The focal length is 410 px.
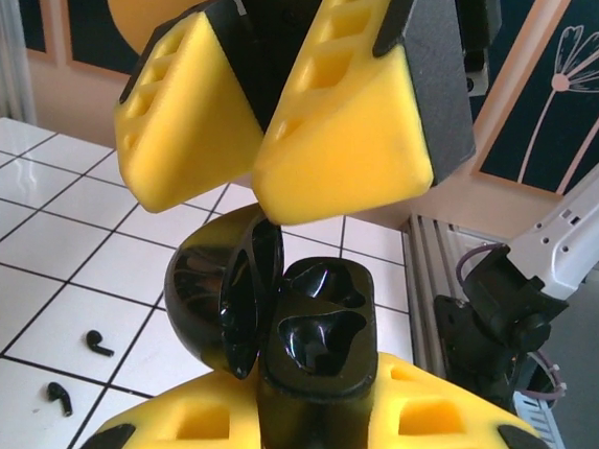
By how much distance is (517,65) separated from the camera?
0.593m

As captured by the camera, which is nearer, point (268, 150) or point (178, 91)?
point (268, 150)

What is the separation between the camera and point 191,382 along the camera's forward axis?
2.94 inches

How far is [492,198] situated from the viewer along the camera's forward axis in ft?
2.350

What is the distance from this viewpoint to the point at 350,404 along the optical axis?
0.202 feet

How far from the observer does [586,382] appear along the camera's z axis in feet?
1.671

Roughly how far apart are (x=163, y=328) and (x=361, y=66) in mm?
410

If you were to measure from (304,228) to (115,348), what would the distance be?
0.323 meters

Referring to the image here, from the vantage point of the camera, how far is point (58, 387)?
352 mm

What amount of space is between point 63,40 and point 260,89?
2.221 feet

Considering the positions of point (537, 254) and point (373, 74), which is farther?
point (537, 254)

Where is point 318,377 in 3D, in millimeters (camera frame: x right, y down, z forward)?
(3, 24, 64)

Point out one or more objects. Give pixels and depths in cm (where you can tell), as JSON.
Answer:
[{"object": "lid", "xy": [215, 291], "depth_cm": 6.6}, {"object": "open black charging case", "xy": [315, 364]}]

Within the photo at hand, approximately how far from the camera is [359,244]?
0.635 m

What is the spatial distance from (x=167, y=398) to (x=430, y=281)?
0.578 m

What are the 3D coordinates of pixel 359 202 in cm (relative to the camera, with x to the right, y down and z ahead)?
(1.3, -0.5, 9.0)

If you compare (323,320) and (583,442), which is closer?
(323,320)

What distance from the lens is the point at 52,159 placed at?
62.8 cm
